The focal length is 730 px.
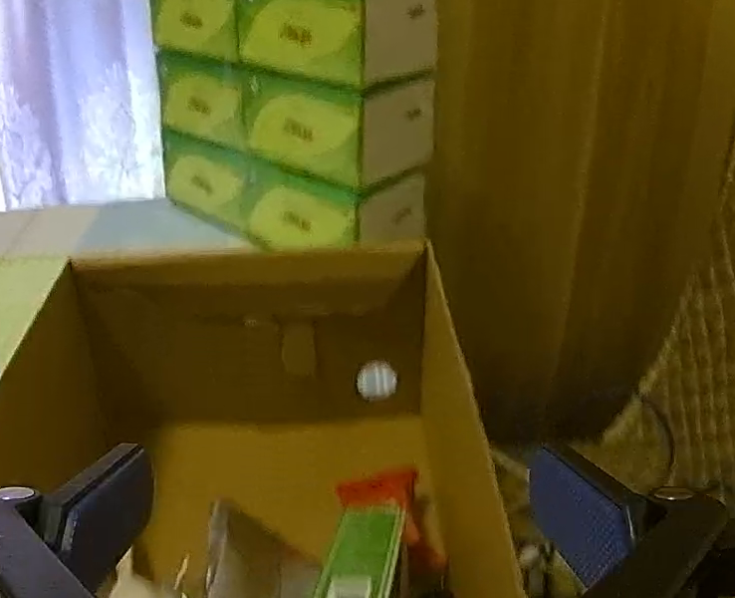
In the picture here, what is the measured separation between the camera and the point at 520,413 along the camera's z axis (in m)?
1.020

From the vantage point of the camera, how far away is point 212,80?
633 mm

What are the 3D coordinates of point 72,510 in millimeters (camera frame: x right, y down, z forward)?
(-42, 31, 99)

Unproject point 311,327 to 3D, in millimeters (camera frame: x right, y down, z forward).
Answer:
(-33, 17, 441)

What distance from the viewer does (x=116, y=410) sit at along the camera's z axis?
473mm

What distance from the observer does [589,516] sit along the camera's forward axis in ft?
0.352

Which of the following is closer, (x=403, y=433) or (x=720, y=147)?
(x=403, y=433)

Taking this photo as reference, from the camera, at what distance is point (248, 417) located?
47.7 centimetres

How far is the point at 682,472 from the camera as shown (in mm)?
825

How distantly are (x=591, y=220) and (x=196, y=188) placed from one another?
0.464m

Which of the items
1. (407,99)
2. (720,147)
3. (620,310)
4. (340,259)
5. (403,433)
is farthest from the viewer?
(620,310)

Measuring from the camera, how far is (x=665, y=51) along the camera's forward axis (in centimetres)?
76.5

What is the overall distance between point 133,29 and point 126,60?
0.236 ft

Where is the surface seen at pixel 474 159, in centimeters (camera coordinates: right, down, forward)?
(11.8, -15.1, 80.4)

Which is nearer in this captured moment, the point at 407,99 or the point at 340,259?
the point at 340,259

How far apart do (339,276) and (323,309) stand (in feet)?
0.078

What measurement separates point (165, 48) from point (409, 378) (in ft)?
1.326

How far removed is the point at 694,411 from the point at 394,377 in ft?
1.692

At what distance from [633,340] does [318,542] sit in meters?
0.703

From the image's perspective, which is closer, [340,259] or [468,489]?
[468,489]

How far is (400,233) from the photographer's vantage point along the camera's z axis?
63.7 cm

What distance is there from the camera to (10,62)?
1.447m

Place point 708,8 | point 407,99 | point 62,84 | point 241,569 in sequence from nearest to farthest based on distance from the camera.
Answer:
point 241,569, point 407,99, point 708,8, point 62,84
